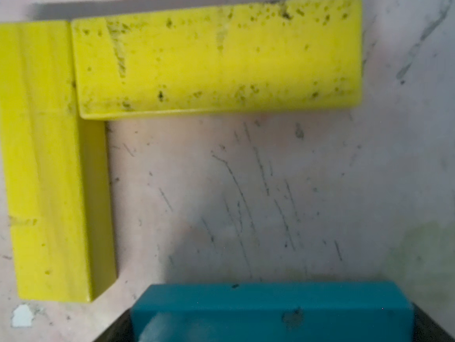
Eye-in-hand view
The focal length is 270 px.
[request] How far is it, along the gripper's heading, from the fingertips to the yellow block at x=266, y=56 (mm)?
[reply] 24 mm.
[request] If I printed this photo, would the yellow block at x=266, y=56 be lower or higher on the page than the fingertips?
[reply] Higher.
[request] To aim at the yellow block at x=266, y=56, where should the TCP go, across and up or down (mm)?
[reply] Right: 0 mm, then up: 79 mm.
